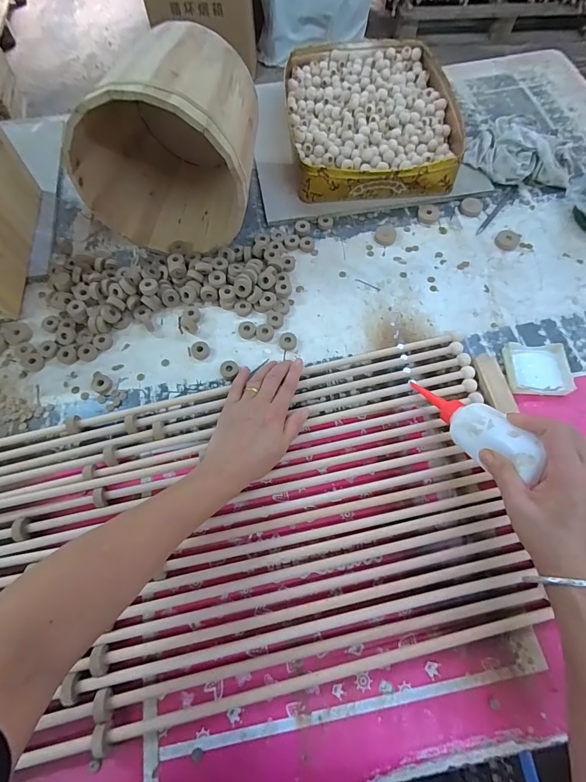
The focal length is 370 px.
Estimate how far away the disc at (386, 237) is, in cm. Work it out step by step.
Opposite edges: (373, 236), (396, 235)
Real span ≈ 3.8 cm
Span in pixels = √((396 − 373)² + (236 − 235)²) = 23 px
Depth = focal length × real span ÷ span in pixels = 370 × 3.8 ÷ 23 = 61.1 cm
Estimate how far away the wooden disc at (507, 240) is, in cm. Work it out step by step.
Opposite edges: (494, 240), (520, 240)
Real span ≈ 4.3 cm
Span in pixels = 520 − 494 = 26 px
Depth = focal length × real span ÷ span in pixels = 370 × 4.3 ÷ 26 = 61.2 cm
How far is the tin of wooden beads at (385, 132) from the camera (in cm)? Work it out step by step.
Opposite edges: (288, 123), (463, 123)
Real span ≈ 32.3 cm
Span in pixels = 463 − 288 = 175 px
Depth = focal length × real span ÷ span in pixels = 370 × 32.3 ÷ 175 = 68.3 cm
